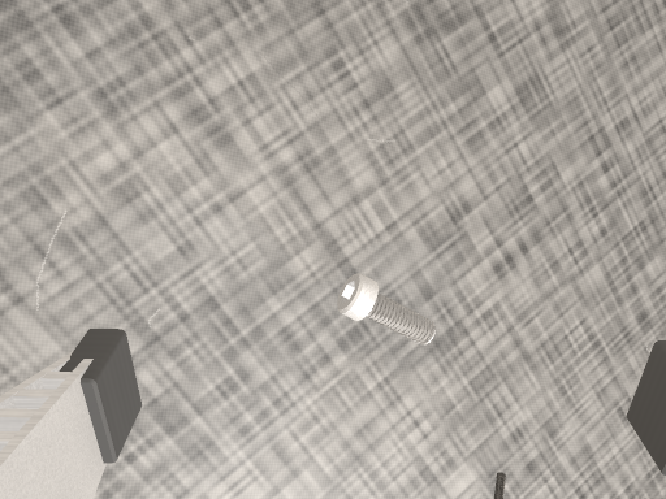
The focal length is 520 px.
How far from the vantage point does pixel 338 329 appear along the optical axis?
0.496ft

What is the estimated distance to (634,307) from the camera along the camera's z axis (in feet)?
0.62

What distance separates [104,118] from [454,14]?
102mm

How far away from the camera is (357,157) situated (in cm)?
14.8

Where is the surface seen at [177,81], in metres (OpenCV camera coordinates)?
(-0.039, -0.042, 0.130)

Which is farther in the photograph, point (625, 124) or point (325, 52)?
point (625, 124)

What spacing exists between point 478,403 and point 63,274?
0.13m

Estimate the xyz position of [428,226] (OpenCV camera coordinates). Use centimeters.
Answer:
(2.9, -0.7, 15.7)

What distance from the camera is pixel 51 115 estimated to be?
0.12 meters

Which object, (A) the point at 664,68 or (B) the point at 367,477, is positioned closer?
(B) the point at 367,477

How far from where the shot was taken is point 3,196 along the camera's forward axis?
0.12 m

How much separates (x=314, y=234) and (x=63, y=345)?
0.07 m

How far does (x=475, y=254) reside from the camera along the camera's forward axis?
0.537 feet

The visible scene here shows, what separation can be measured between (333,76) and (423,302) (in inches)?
2.82

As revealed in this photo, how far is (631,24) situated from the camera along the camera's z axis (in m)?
0.17

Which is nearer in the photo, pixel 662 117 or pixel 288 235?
pixel 288 235

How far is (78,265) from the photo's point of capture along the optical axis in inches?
5.00
